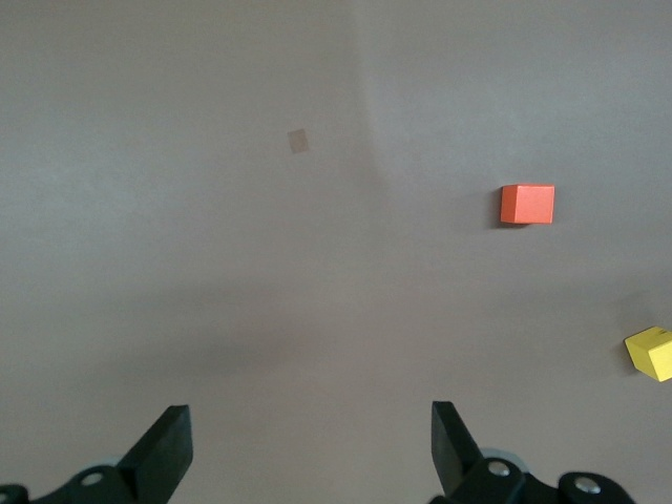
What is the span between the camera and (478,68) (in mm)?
532

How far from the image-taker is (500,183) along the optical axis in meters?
0.552

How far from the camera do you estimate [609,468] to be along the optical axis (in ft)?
1.996

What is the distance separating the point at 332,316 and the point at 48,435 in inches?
18.19

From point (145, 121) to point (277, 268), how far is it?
26.5cm

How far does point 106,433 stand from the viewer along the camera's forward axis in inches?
23.69

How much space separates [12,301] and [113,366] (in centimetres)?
16.9

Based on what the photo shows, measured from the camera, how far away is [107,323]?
580 mm

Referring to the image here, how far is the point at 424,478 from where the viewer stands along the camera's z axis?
611 mm

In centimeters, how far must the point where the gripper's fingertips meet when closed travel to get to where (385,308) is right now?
41.9

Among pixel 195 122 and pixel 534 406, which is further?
pixel 534 406

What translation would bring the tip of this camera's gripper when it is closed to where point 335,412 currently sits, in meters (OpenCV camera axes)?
(0.005, 0.166, 0.432)

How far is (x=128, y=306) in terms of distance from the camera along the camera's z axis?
576 mm

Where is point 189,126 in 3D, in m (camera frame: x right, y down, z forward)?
(-0.201, -0.174, 0.542)

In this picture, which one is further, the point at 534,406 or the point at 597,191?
the point at 534,406

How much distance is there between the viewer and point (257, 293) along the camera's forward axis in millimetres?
573

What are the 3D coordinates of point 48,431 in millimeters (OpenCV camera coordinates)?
(-433, 260, 602)

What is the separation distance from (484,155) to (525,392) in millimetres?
346

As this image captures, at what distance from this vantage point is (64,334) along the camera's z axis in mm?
582

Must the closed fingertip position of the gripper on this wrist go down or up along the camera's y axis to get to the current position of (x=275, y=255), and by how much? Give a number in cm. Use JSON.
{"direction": "up", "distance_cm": 6.4}

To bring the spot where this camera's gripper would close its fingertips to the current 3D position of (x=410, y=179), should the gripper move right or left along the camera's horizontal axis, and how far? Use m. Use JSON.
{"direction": "right", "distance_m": 0.106}

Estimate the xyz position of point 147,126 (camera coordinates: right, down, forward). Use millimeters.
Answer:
(-257, -175, 543)

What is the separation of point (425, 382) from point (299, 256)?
0.258 m

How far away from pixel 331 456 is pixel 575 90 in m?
0.617
